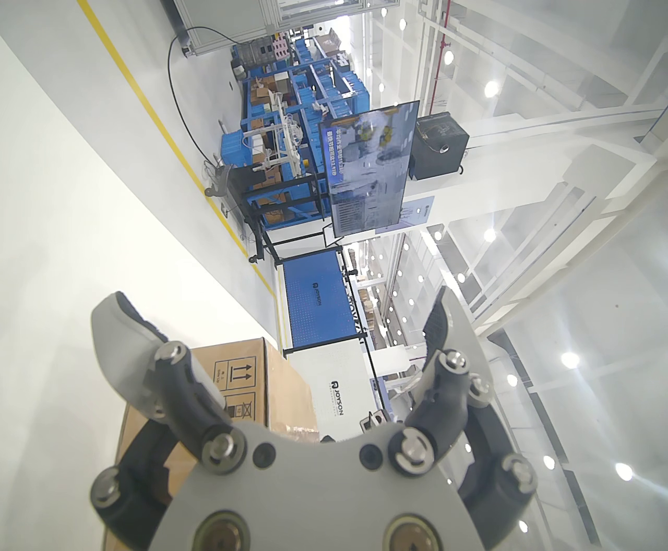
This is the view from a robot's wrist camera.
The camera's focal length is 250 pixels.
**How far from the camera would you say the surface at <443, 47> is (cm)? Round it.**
Maybe 393 cm.

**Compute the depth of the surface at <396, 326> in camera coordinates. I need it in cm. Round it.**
About 588 cm.

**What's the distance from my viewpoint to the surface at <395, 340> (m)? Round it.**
Depth: 5.81 m.

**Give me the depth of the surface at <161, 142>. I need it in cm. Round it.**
Roughly 161 cm.

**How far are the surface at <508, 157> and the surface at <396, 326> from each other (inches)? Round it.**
About 154 in, straight-line.

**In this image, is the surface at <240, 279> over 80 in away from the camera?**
yep

